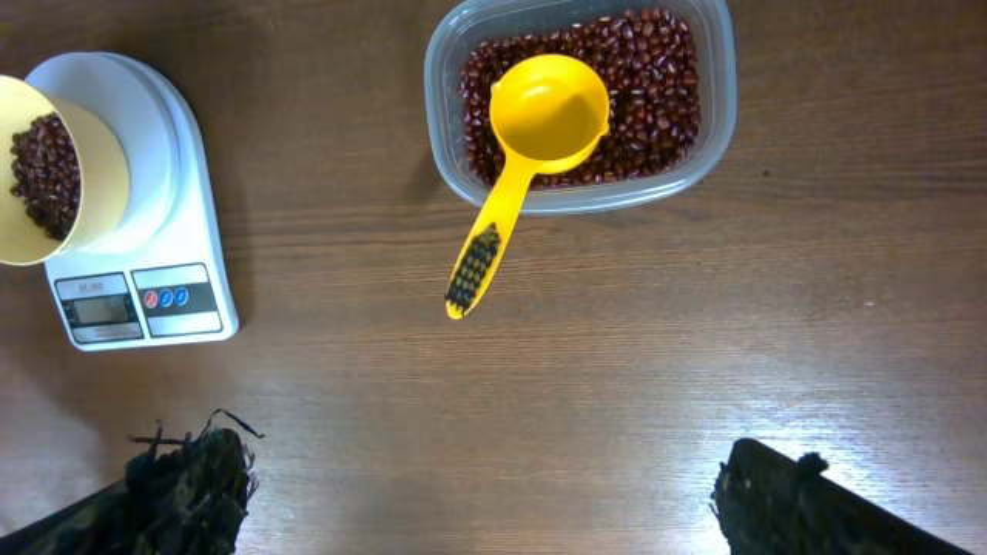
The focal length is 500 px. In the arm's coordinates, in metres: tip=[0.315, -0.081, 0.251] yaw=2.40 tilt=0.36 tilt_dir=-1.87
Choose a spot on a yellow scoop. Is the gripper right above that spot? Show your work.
Yellow scoop: at (549, 100)
Going straight down, the gripper lands at: (550, 290)
Offset right in the image ≈ 0.000 m
Offset up in the image ≈ 0.115 m
Image right, in the arm's axes = (cos(yaw), sin(yaw)) = (cos(2.40), sin(2.40)) = (-0.737, 0.675)
Image up, in the arm's axes = (-sin(yaw), cos(yaw)) = (-0.675, -0.737)
Move = offset right × image right + offset up × image up = 0.000 × (-0.737, 0.675) + 0.115 × (-0.675, -0.737) = (-0.078, -0.085) m
Target = tip + move = (0.315, -0.081) + (-0.078, -0.085) = (0.237, -0.166) m
Length of the move = √((-0.078)² + (-0.085)²) = 0.115 m
Lined up (within 0.02 m)? 0.115 ≥ 0.02, so no
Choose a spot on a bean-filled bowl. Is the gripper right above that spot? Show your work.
Bean-filled bowl: at (656, 43)
Going straight down, the gripper lands at: (550, 290)
Offset right in the image ≈ 0.057 m
Offset up in the image ≈ 0.146 m
Image right, in the arm's axes = (cos(yaw), sin(yaw)) = (cos(2.40), sin(2.40)) = (-0.737, 0.675)
Image up, in the arm's axes = (-sin(yaw), cos(yaw)) = (-0.675, -0.737)
Move = offset right × image right + offset up × image up = 0.057 × (-0.737, 0.675) + 0.146 × (-0.675, -0.737) = (-0.141, -0.069) m
Target = tip + move = (0.315, -0.081) + (-0.141, -0.069) = (0.174, -0.150) m
Length of the move = √((-0.141)² + (-0.069)²) = 0.157 m
Lined up (within 0.02 m)? 0.157 ≥ 0.02, so no
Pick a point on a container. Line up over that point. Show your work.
Container: at (464, 28)
Going straight down, the gripper lands at: (550, 290)
Offset right in the image ≈ -0.046 m
Offset up in the image ≈ 0.153 m
Image right, in the arm's axes = (cos(yaw), sin(yaw)) = (cos(2.40), sin(2.40)) = (-0.737, 0.675)
Image up, in the arm's axes = (-sin(yaw), cos(yaw)) = (-0.675, -0.737)
Move = offset right × image right + offset up × image up = -0.046 × (-0.737, 0.675) + 0.153 × (-0.675, -0.737) = (-0.069, -0.144) m
Target = tip + move = (0.315, -0.081) + (-0.069, -0.144) = (0.246, -0.225) m
Length of the move = √((-0.069)² + (-0.144)²) = 0.160 m
Already lined up (within 0.02 m)? 0.160 ≥ 0.02, so no
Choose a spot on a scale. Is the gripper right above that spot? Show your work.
Scale: at (139, 285)
Going straight down, the gripper lands at: (550, 290)
Offset right in the image ≈ -0.319 m
Offset up in the image ≈ -0.003 m
Image right, in the arm's axes = (cos(yaw), sin(yaw)) = (cos(2.40), sin(2.40)) = (-0.737, 0.675)
Image up, in the arm's axes = (-sin(yaw), cos(yaw)) = (-0.675, -0.737)
Move = offset right × image right + offset up × image up = -0.319 × (-0.737, 0.675) + (-0.003) × (-0.675, -0.737) = (0.237, -0.213) m
Target = tip + move = (0.315, -0.081) + (0.237, -0.213) = (0.552, -0.294) m
Length of the move = √(0.237² + (-0.213)²) = 0.319 m
Lined up (within 0.02 m)? 0.319 ≥ 0.02, so no
